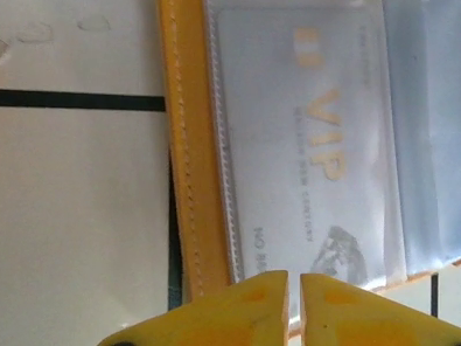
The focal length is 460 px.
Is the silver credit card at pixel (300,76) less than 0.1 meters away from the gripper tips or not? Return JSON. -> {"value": true}
